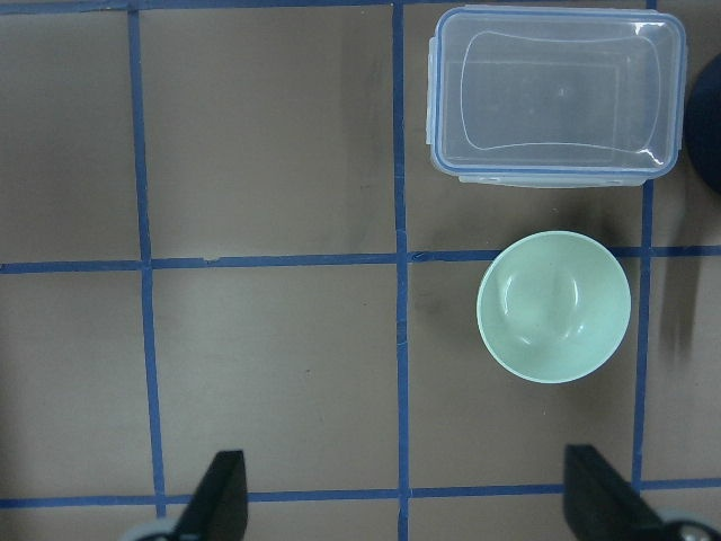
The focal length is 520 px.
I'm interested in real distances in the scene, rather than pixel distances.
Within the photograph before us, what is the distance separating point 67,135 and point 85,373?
0.751 feet

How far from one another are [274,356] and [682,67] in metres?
0.432

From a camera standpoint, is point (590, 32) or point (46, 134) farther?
point (46, 134)

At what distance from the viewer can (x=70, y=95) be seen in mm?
483

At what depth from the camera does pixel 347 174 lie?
49.4 cm

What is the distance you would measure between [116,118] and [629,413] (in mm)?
575

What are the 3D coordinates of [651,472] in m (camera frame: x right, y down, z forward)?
(0.291, 0.211, 0.530)

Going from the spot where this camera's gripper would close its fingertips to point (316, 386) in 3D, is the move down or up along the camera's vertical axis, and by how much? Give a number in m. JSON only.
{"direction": "down", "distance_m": 0.058}

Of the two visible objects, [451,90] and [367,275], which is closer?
[451,90]

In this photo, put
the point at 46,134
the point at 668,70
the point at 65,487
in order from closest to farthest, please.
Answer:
1. the point at 668,70
2. the point at 46,134
3. the point at 65,487

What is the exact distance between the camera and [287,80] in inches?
19.08

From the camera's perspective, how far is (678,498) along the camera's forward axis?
53.4 centimetres

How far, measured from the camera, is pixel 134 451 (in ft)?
1.702

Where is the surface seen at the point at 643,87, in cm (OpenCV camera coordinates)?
(22.3, -14.5, 41.9)

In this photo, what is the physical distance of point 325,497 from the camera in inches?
20.74

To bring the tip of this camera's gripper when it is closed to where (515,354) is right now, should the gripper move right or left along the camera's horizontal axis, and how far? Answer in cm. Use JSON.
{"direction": "right", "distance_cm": 12.7}

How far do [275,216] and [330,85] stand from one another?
0.438ft

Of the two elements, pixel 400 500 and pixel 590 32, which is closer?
pixel 590 32

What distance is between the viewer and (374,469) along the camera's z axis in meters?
0.524

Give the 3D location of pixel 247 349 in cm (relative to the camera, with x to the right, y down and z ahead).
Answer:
(-11.8, 8.1, 51.0)

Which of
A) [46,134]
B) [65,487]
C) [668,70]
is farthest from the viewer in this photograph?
[65,487]

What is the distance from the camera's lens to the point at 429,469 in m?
0.525

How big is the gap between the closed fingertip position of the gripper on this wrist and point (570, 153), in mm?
345

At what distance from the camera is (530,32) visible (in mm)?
413

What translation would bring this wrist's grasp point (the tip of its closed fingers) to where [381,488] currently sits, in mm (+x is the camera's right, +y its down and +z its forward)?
(3, 164, 367)

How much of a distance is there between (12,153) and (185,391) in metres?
0.278

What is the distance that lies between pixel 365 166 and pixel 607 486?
0.405 meters
